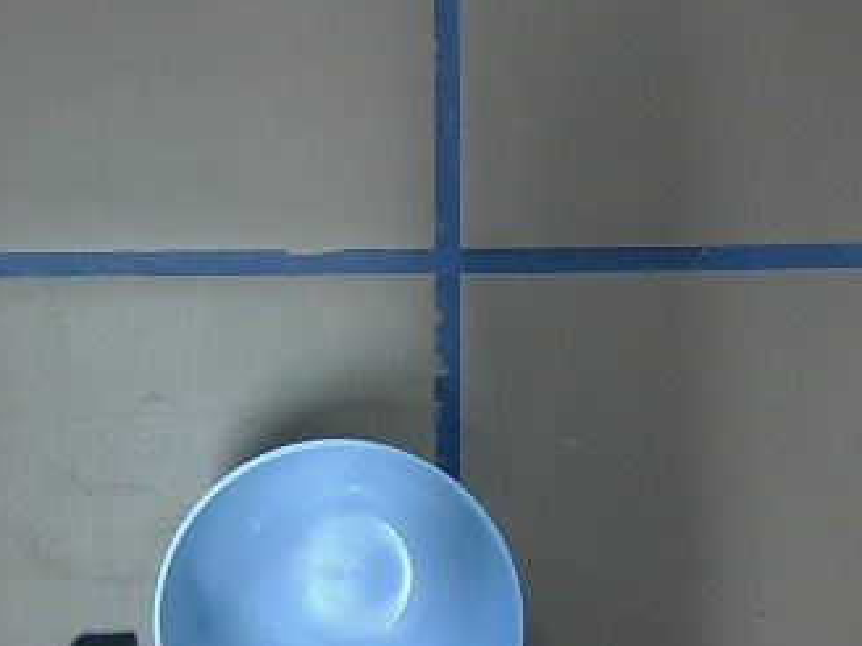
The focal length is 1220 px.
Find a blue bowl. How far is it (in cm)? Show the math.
Pixel: (340, 600)
Endpoints: (156, 621), (521, 621)
Apparent size = 521 - 156 = 365 px
Physical size ≈ 13.5 cm
Depth = focal length · physical size / apparent size = 1220 · 13.5 / 365 = 45.1 cm
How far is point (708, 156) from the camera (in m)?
0.481
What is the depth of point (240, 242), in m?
0.490
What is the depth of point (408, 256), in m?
0.489
